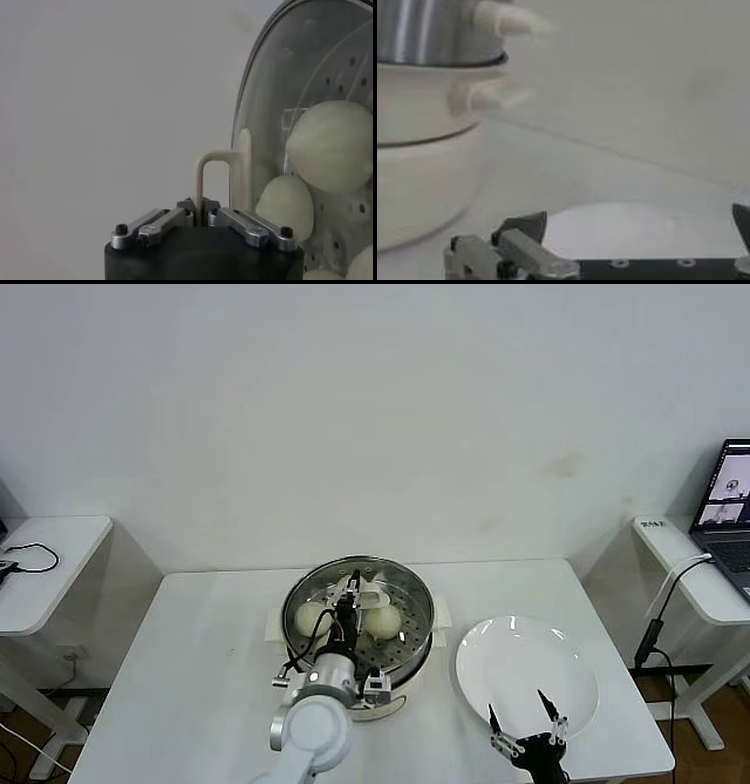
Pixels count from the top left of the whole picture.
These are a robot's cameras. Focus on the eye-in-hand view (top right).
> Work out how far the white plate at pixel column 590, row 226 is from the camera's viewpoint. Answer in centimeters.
44 centimeters or so.
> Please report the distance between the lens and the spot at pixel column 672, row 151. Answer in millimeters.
Roughly 706 millimeters.
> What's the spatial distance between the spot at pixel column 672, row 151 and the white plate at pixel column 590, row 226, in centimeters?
That's roughly 31 centimeters.
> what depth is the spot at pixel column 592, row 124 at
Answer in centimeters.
Somewhere near 73 centimeters.
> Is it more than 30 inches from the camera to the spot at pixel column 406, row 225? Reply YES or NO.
NO
